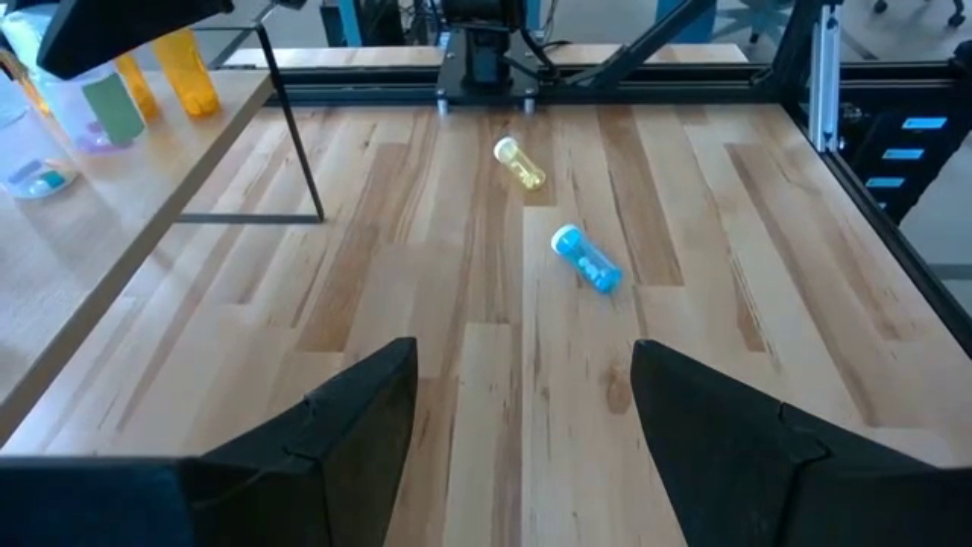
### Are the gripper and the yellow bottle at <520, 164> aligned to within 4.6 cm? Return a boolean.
True

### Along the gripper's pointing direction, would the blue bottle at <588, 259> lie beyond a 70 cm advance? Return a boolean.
False

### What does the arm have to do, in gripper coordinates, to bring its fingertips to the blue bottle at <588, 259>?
Measured from the fingertips in gripper coordinates, the blue bottle at <588, 259> lies 71 mm right, 69 mm down and 292 mm forward.

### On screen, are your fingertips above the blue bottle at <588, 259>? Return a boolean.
False.

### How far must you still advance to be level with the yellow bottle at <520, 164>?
Along the gripper's pointing direction, the yellow bottle at <520, 164> lies ahead of the fingertips by 418 mm.

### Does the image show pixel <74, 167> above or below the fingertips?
Pixel <74, 167> appears above the fingertips in the image.

